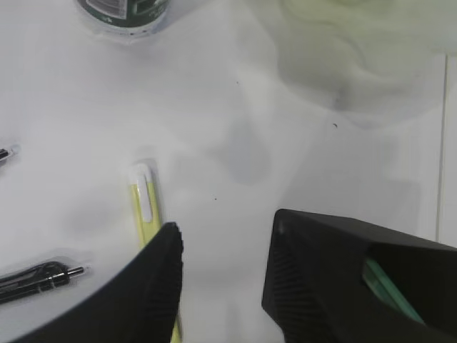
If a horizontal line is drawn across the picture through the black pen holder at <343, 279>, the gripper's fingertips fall above it.
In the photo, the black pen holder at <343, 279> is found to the right of the gripper.
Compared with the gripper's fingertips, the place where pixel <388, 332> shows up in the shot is lower.
